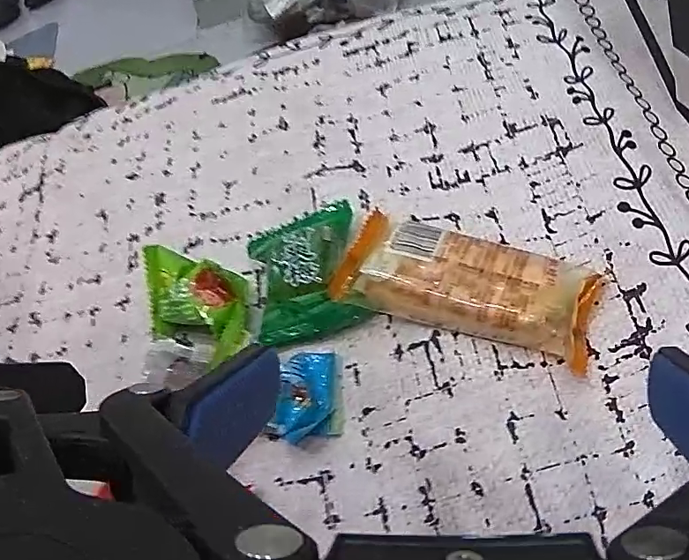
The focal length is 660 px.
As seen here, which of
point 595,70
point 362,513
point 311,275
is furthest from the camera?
point 595,70

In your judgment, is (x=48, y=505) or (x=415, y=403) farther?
(x=415, y=403)

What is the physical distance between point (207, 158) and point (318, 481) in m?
0.205

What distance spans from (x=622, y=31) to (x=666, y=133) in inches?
3.38

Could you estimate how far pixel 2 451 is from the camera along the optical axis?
0.277 ft

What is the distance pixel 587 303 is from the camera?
0.249 m

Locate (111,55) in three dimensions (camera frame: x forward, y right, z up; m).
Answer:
(1.385, -0.550, 0.490)

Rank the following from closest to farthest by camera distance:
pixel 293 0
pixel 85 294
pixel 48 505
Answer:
pixel 48 505
pixel 85 294
pixel 293 0

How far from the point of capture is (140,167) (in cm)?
39.1

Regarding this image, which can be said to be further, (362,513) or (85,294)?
(85,294)

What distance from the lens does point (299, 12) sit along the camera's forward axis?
3.825 ft

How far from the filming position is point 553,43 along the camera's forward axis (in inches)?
13.44

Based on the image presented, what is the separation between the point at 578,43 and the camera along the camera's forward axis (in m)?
0.336

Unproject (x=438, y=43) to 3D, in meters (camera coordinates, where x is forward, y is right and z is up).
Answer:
(0.373, 0.054, 0.141)

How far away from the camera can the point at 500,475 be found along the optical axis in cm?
23.1

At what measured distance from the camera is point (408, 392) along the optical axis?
0.863 feet

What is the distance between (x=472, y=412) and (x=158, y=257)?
0.161 meters

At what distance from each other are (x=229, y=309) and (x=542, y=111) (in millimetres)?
186

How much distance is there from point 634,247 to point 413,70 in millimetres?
175

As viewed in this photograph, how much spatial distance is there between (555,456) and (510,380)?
35 mm

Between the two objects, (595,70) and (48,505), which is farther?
(595,70)

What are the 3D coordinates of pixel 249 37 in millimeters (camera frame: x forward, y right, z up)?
(1278, -207, 486)

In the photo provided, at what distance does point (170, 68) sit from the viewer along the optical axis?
1.280 m
